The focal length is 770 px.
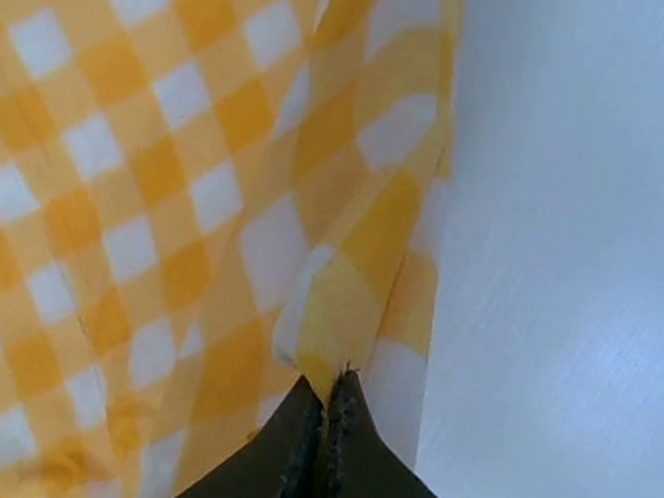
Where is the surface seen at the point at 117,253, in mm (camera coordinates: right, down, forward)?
(-97, 3, 353)

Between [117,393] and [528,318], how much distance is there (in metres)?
0.199

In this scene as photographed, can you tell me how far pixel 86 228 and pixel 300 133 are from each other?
10.7 centimetres

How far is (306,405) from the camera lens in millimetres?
123

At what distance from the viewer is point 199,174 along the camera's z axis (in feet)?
1.154

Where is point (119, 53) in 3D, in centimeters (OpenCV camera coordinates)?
(-9.3, -8.6, 34.6)

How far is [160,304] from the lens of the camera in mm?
354

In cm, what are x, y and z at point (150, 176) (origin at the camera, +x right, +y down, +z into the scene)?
(-8.1, -3.3, 35.1)

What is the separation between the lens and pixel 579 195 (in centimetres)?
36.3

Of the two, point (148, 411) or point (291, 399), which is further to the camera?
point (148, 411)

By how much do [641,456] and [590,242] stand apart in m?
0.115

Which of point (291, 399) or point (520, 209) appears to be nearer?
point (291, 399)

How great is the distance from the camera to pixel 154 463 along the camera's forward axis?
34.7 cm

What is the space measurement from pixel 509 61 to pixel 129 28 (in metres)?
0.171

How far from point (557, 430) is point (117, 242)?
233 mm

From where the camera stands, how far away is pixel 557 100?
35.9cm

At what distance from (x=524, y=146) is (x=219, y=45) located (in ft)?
0.484

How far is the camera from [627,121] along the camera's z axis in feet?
1.177

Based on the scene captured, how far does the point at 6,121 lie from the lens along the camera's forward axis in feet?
1.135

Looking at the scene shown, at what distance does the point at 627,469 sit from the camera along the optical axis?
0.380 metres
